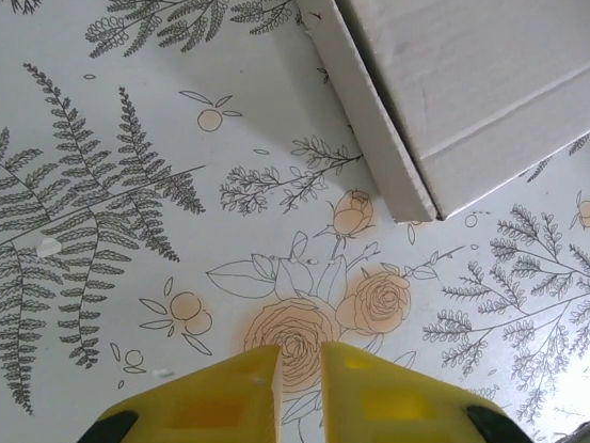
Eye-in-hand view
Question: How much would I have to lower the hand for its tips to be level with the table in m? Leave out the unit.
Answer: 0.064

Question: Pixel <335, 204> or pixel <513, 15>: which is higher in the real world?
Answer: pixel <513, 15>

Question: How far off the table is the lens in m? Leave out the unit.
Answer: 0.151

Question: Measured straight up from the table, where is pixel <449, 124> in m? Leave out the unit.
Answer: 0.032

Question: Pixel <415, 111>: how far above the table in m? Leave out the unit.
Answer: 0.032

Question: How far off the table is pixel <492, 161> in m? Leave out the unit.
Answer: 0.033

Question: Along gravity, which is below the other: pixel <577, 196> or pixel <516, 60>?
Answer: pixel <577, 196>

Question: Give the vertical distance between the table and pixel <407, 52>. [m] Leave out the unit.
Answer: 0.031

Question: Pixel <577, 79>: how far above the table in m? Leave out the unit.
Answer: 0.033

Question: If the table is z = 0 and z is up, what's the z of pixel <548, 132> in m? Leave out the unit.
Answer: 0.033

